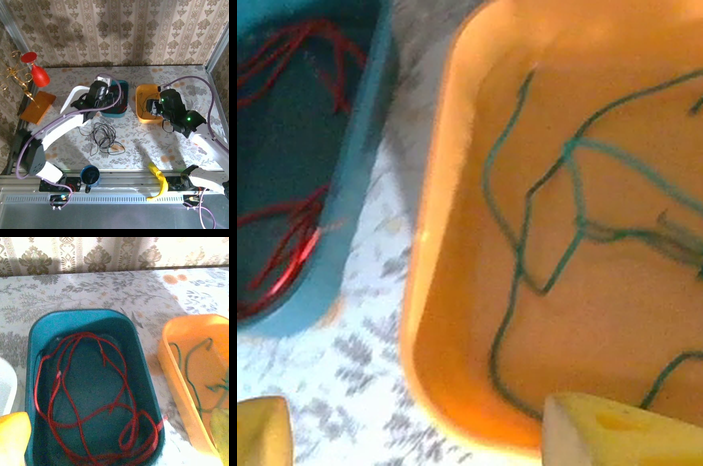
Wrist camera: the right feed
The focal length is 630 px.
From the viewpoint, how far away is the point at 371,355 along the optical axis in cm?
34.8

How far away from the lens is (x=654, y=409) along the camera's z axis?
310mm

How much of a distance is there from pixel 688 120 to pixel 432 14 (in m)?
0.187

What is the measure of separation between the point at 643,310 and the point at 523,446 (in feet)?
0.346

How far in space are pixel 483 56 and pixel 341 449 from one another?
0.755ft

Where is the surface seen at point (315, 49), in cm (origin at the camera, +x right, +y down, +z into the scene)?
(-11.1, -13.1, 43.3)

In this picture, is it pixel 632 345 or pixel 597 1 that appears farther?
pixel 597 1

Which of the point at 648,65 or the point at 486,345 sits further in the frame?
the point at 648,65

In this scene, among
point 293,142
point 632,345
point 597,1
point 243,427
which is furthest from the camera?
point 293,142

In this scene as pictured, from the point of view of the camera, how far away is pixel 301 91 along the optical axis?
0.422m

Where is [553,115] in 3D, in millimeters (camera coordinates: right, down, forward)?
(49, -70, 375)

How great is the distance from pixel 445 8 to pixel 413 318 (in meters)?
0.244

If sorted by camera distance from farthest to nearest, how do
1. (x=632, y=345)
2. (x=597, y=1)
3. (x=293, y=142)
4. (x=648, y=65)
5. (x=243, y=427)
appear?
(x=293, y=142) → (x=648, y=65) → (x=597, y=1) → (x=632, y=345) → (x=243, y=427)

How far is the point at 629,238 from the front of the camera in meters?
0.342

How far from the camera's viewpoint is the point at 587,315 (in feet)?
1.088

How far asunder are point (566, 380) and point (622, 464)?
0.256m

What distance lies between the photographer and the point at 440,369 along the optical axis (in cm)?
30.5

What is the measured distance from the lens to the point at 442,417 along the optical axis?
0.264 m

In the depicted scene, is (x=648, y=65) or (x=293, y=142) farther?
(x=293, y=142)

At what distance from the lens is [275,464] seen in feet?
0.279

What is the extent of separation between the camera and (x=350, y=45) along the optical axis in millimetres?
414

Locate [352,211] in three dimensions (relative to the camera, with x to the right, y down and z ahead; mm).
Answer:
(-66, -12, 347)
